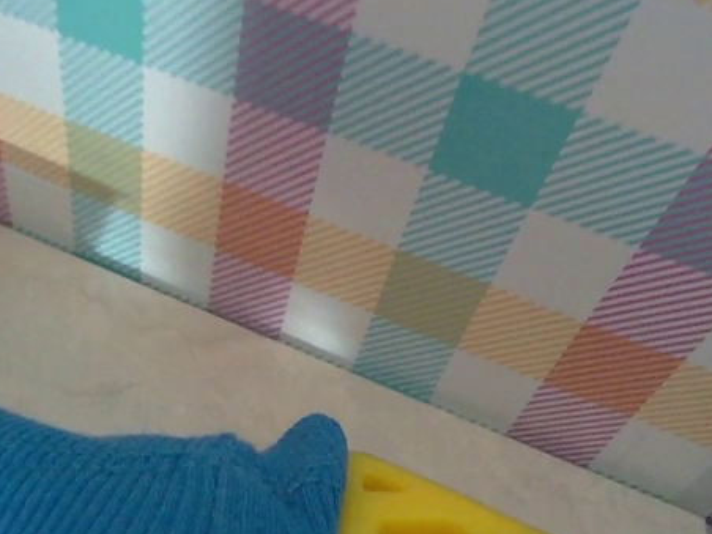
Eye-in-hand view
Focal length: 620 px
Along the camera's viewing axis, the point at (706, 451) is 61 centimetres out.
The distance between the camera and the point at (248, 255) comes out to 63 centimetres.
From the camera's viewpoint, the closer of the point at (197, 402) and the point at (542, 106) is the point at (542, 106).
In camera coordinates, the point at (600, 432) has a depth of 63 centimetres.
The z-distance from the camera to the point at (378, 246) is 57 centimetres.
